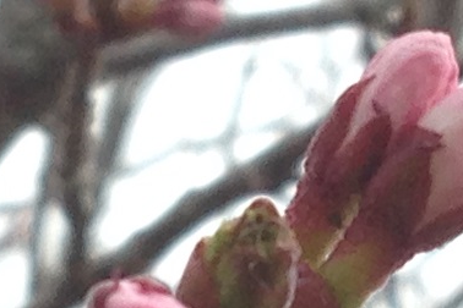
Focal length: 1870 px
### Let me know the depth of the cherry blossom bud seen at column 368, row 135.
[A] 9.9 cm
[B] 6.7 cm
[A]

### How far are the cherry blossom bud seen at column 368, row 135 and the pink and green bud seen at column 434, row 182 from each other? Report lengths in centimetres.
0.4 cm

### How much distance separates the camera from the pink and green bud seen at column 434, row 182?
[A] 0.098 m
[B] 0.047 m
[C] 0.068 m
[A]

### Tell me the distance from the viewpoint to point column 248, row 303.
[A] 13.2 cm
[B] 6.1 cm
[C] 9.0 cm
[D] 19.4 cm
[C]

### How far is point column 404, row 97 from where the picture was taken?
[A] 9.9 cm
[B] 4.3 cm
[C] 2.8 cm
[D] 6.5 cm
[A]

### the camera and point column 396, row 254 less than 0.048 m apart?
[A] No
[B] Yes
[A]

